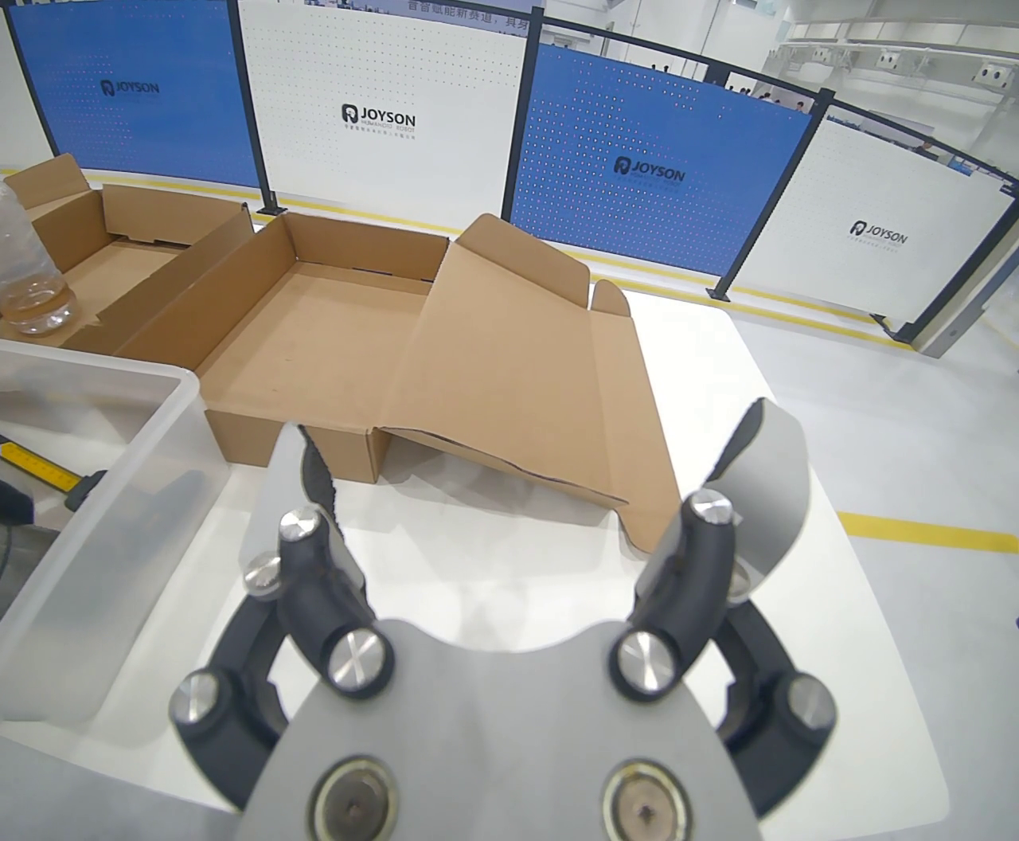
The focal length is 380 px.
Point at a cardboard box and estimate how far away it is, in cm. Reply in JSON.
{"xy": [323, 325], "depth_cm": 42.7}
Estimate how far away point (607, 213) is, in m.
2.22
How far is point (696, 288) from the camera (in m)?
2.40
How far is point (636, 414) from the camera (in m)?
0.41
